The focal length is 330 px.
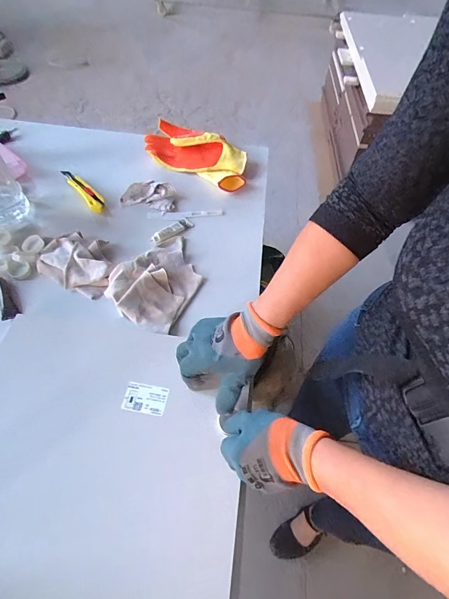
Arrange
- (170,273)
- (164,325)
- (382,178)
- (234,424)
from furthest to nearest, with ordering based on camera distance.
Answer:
(170,273), (164,325), (234,424), (382,178)

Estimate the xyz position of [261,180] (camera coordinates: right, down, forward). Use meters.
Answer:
(0.087, -0.285, 0.781)

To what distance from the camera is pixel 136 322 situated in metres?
0.56

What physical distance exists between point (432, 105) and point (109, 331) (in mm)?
510

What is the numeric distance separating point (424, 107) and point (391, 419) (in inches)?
11.09

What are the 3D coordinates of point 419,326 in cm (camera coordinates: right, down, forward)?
(14.0, 2.0, 23.5)

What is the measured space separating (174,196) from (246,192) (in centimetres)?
16.5

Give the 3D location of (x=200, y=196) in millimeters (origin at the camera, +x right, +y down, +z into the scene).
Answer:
(-55, -235, 745)

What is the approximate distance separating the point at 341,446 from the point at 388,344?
0.12 metres

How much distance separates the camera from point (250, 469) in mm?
378

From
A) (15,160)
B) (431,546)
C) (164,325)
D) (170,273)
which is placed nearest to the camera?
(431,546)

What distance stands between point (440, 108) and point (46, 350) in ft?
1.86

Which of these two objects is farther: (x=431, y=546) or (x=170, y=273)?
(x=170, y=273)

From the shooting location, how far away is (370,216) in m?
0.37

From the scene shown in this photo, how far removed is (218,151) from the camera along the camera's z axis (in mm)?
801

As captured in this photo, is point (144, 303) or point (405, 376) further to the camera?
point (144, 303)

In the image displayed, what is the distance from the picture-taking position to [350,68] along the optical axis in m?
1.74

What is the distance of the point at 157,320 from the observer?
1.832 feet

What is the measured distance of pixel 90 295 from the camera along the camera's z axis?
59.1cm

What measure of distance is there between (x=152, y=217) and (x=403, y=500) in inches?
25.50

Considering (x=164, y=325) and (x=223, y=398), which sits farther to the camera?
(x=164, y=325)

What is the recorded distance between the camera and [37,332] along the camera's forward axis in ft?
1.77

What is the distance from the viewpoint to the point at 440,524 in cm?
25.6
